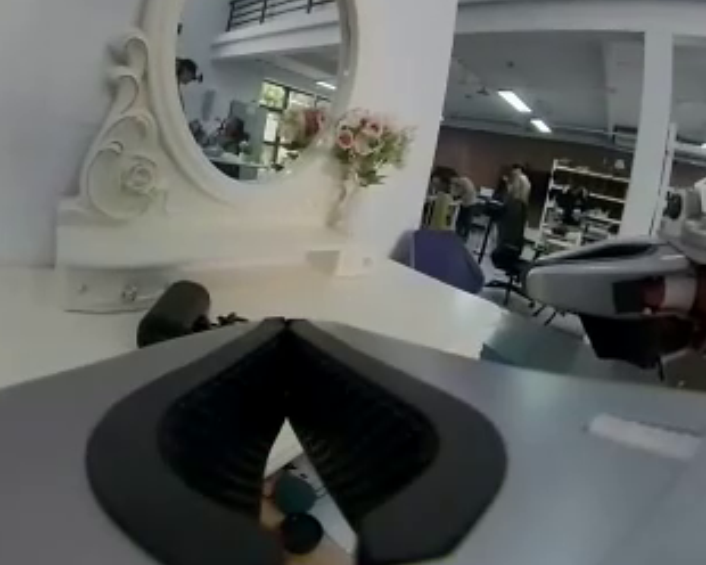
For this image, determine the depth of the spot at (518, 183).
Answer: 205.9 in
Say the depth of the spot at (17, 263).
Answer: 16.4 in
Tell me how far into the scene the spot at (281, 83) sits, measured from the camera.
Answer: 25.7 in
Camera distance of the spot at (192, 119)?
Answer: 20.4 in
